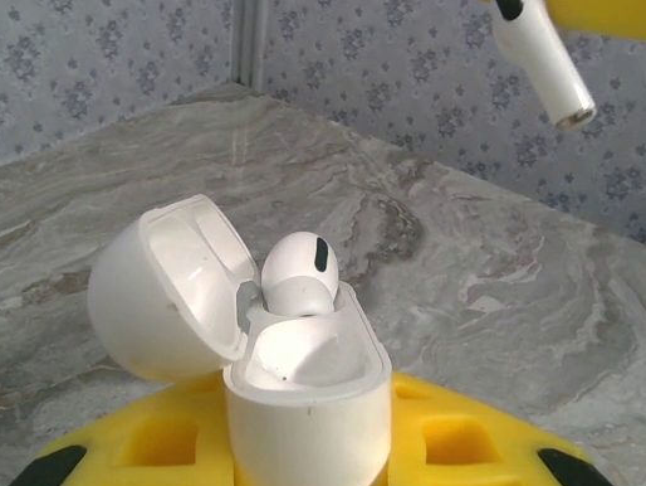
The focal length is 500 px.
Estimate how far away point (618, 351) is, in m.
0.422
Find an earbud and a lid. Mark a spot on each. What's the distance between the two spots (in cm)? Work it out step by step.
Earbud: at (301, 267), depth ≈ 9.0 cm
Lid: at (164, 290), depth ≈ 5.2 cm
Offset in the image plane ≈ 1.5 cm
Depth offset = 9.0 - 5.2 = 3.8 cm
Distance = sqrt(offset in the image plane^2 + depth offset^2) = sqrt(1.5^2 + 3.8^2) = 4.1 cm
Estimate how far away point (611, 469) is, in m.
0.333
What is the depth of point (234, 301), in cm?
7.5
